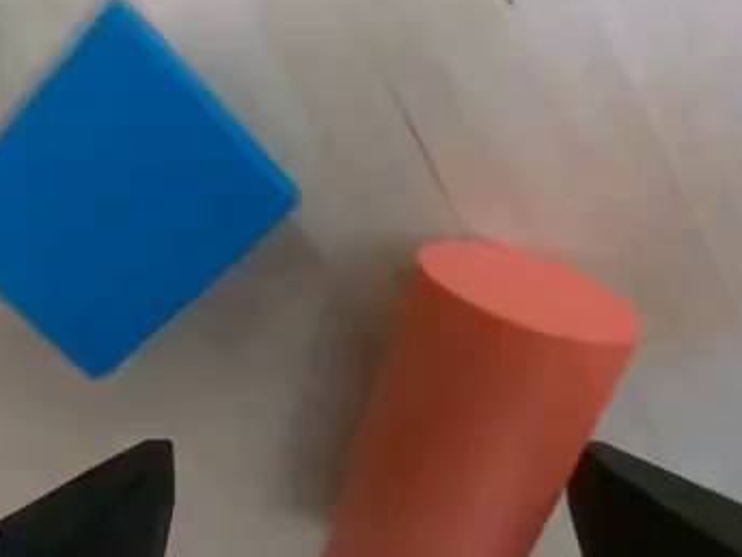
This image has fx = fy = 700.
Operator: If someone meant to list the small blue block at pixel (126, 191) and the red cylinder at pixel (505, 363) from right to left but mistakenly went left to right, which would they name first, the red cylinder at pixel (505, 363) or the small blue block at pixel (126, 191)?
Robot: The small blue block.
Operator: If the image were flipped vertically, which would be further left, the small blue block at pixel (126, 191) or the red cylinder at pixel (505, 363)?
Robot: The small blue block.
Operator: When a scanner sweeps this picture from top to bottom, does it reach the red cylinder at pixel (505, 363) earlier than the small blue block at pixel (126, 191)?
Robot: No.
